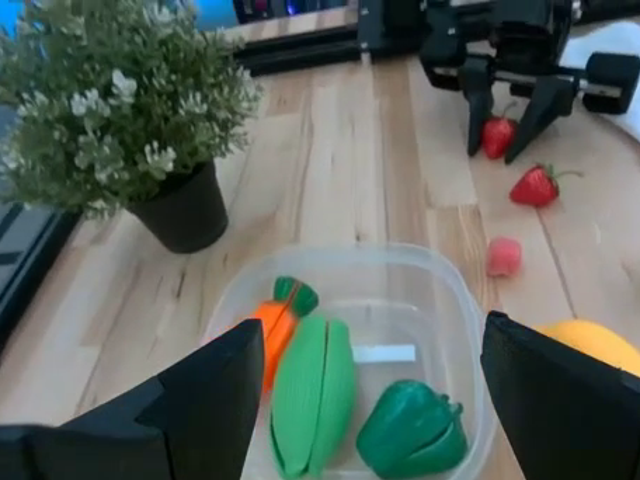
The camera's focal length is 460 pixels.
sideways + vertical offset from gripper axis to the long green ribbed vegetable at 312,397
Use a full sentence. Aligning the claw with the long green ribbed vegetable at 312,397 in the tool frame takes 1.9 cm left and 10.1 cm down.
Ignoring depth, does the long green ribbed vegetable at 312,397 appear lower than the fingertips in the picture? Yes.
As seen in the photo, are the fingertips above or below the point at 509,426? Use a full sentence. The fingertips appear above the point at 509,426 in the photo.
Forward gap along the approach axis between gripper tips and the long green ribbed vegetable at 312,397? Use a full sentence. The remaining forward travel before the fingers are even with the long green ribbed vegetable at 312,397 is 10.9 cm.
